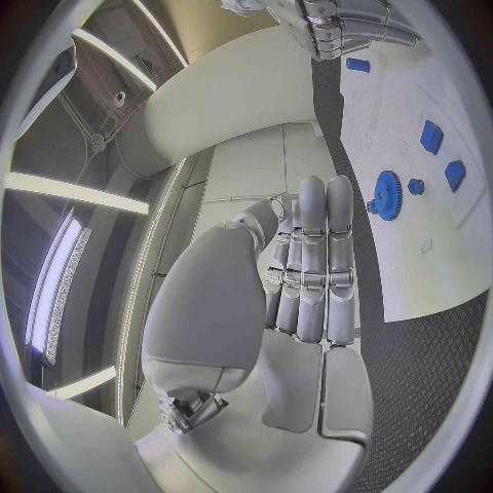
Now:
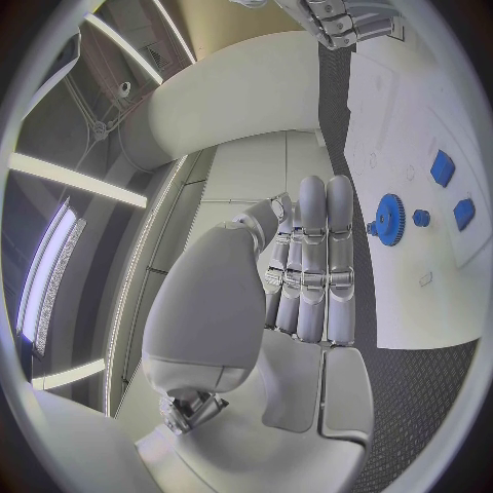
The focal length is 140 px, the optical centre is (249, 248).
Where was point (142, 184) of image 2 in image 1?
[143, 191]
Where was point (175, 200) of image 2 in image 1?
[176, 204]
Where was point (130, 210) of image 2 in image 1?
[133, 217]
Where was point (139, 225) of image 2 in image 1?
[142, 232]
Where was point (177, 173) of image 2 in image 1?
[176, 177]
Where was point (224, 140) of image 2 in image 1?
[221, 139]
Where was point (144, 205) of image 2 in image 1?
[146, 212]
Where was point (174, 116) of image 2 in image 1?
[170, 121]
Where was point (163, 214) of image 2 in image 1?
[166, 218]
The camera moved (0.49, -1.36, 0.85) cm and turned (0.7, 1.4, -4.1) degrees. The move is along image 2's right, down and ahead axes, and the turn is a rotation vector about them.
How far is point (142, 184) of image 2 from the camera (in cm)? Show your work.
Match in image 1: (143, 191)
Lens distortion: too large to triangulate
Depth ≈ 149.3 cm
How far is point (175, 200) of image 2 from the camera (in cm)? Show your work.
Match in image 1: (176, 204)
Lens distortion: too large to triangulate
Depth ≈ 179.7 cm
